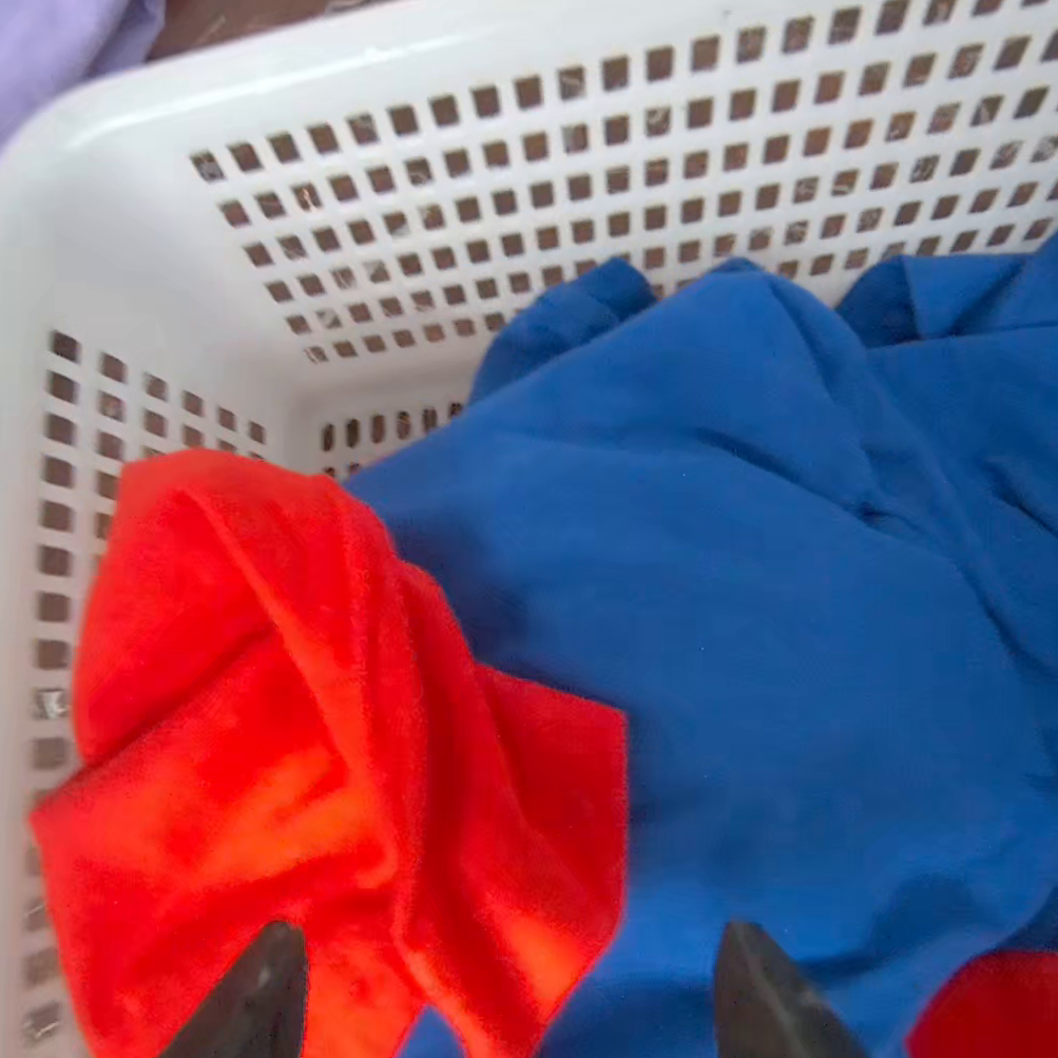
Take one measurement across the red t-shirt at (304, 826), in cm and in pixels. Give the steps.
Real size ≈ 10.3 cm
Endpoints: (82, 766), (621, 912)
Size in pixels = √((621 - 82)² + (912 - 766)²) = 558 px
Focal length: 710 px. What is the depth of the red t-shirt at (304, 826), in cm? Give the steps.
Distance = focal length · real size / size in pixels = 710 · 10.3 / 558 = 13.1 cm
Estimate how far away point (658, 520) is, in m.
0.159
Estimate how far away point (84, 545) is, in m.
0.159
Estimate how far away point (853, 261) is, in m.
0.219
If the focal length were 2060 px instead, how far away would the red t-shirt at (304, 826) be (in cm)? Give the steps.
Distance = focal length · real size / size in pixels = 2060 · 10.3 / 558 = 38.0 cm
